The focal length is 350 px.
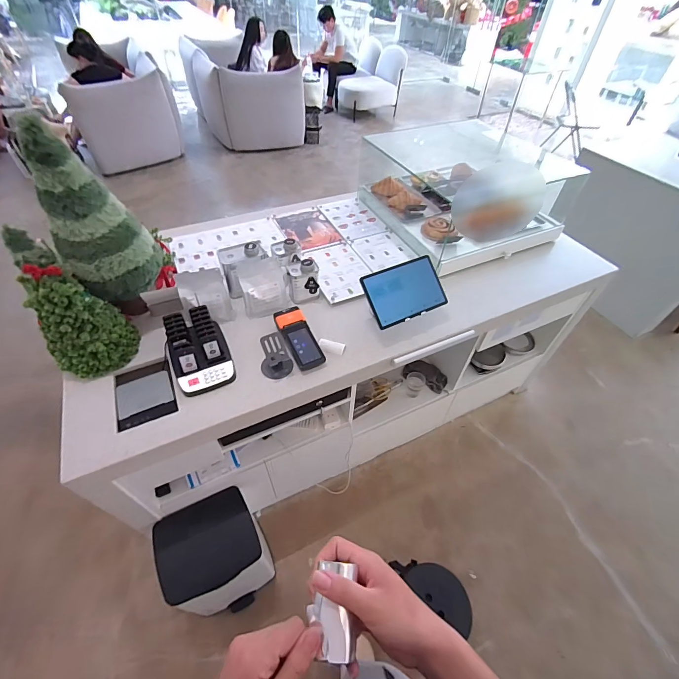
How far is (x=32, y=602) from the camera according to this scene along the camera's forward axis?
1.153 metres

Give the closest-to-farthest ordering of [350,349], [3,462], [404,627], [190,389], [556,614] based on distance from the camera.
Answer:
[404,627], [190,389], [350,349], [556,614], [3,462]

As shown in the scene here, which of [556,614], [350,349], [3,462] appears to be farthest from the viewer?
[3,462]

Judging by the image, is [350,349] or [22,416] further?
[22,416]

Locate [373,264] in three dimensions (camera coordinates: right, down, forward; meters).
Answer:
(0.120, -0.264, 1.227)

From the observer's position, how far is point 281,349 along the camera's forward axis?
0.913 meters

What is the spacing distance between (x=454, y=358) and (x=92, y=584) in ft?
4.919

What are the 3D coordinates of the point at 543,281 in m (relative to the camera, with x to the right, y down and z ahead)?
(0.711, -0.204, 1.217)

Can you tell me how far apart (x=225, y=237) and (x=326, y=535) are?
1189 mm

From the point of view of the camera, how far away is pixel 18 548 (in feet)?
4.077

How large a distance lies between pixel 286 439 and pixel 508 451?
0.963m

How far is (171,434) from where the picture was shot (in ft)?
2.752

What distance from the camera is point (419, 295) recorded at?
1.015m

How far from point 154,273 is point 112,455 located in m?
0.476

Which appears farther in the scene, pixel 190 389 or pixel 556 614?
pixel 556 614

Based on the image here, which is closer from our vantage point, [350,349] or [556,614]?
[350,349]

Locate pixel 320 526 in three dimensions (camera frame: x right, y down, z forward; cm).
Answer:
(-7.4, 72.9, 136.3)

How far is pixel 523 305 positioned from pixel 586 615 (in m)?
1.004

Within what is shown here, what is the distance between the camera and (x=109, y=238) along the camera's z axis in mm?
820

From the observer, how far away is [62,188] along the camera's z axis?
29.29 inches

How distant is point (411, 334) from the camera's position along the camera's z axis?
1.018m

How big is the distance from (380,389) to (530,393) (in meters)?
0.826

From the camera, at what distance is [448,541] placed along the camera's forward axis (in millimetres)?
1301
